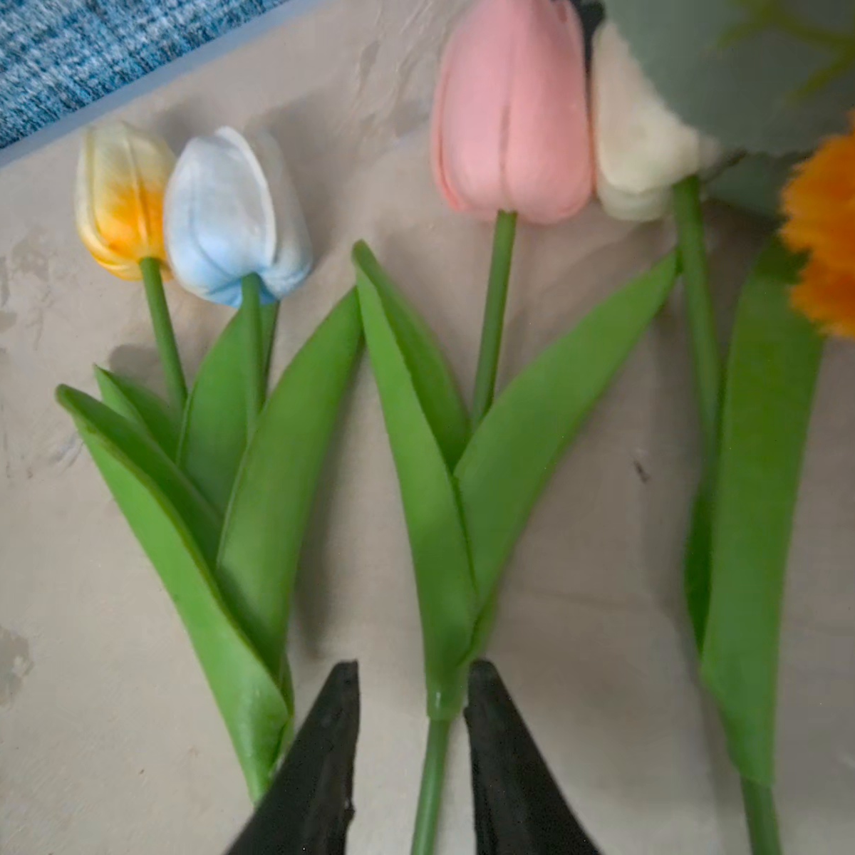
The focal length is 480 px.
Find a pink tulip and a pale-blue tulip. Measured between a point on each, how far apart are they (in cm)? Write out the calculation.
Pink tulip: at (513, 122), depth ≈ 9.7 cm
Pale-blue tulip: at (232, 209), depth ≈ 11.7 cm
Gap across the image ≈ 6.4 cm
Depth gap = 11.7 - 9.7 = 2.0 cm
Straight-line distance = √(gap across the image² + depth gap²) = √(6.4² + 2.0²) = 6.7 cm
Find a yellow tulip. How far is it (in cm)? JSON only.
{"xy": [123, 158], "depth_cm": 13.8}
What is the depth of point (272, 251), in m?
0.119
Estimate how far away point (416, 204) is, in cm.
13.8
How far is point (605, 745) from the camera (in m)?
0.104
